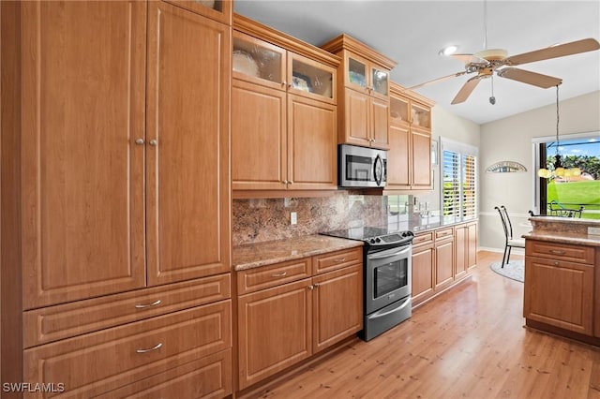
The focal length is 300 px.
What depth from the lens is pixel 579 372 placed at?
2.27 meters

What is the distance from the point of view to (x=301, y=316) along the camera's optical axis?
2.20 meters

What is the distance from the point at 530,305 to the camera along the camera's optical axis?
2947 mm

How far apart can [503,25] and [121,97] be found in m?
3.50

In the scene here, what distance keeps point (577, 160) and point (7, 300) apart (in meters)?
8.04

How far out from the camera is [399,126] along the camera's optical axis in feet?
11.8

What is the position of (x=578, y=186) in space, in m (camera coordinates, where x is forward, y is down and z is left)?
(5.73, -0.24, -5.36)

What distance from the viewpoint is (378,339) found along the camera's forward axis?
2777mm

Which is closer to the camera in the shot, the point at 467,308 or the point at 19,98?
the point at 19,98

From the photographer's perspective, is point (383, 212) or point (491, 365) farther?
point (383, 212)

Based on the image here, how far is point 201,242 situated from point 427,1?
2.56 m

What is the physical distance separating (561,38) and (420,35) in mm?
1856

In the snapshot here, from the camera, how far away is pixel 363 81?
3008mm

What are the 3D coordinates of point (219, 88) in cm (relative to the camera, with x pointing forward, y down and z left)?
(177, -66, 48)

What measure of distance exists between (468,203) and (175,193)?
20.9 feet

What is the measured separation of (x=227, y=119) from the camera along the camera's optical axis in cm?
180

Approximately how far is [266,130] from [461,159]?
5304 mm

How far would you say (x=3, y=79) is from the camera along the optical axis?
1227 millimetres

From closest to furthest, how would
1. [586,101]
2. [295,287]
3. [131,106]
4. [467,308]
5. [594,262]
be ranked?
[131,106], [295,287], [594,262], [467,308], [586,101]

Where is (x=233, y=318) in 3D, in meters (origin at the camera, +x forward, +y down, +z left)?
(1.87, 0.75, 0.41)

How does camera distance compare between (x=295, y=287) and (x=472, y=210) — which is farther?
(x=472, y=210)

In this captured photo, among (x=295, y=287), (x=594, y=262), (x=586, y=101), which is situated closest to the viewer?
(x=295, y=287)

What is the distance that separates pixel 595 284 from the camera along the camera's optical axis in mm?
2566
